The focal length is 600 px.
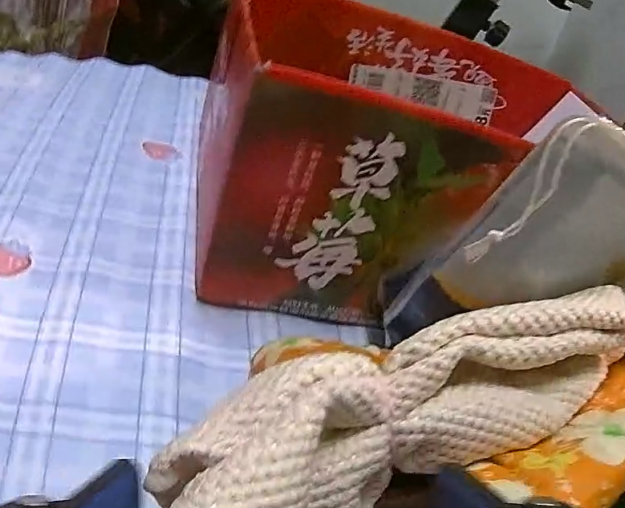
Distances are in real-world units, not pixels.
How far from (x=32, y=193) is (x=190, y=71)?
87.4 cm

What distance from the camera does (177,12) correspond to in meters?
1.067

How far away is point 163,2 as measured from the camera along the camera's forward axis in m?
1.060

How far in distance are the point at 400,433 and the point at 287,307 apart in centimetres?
15.6

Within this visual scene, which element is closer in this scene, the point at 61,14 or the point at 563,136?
the point at 563,136

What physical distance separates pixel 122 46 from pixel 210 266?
3.238ft

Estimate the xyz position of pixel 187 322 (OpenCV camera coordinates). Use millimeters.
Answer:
(-62, 33, 291)

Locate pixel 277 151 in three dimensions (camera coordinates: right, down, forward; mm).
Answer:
(-15, -45, 259)

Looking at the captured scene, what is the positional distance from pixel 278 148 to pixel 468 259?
0.094 metres

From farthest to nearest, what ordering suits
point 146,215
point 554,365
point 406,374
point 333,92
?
point 146,215 > point 333,92 > point 554,365 > point 406,374

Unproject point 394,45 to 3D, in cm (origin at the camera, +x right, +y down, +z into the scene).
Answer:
(6.6, -16.8, 45.9)

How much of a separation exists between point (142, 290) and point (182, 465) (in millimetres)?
165

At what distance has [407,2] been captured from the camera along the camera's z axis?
4.229 ft

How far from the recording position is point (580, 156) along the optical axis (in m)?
0.189

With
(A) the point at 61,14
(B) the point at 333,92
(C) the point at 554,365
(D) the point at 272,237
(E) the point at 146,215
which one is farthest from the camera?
(A) the point at 61,14

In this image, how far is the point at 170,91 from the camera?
1.708 ft

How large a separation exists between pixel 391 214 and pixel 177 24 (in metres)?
0.949

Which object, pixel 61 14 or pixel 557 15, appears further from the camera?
pixel 557 15

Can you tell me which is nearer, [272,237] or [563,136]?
[563,136]

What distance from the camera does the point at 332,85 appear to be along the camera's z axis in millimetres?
244

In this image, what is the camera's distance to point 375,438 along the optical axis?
0.519 feet

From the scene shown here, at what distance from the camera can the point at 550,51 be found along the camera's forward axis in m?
1.292

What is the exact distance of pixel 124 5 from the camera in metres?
1.073
